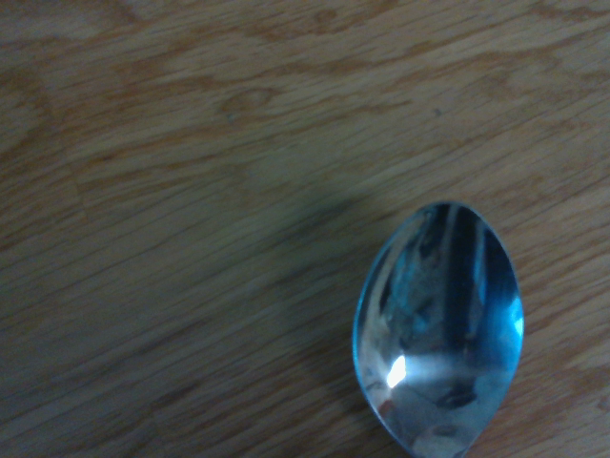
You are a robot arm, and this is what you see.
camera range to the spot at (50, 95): 167 mm.
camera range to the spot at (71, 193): 161 mm.
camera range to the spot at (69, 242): 159 mm.
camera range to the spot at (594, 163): 164 mm.
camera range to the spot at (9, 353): 153 mm.
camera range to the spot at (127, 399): 151 mm.
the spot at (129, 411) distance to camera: 151 mm.
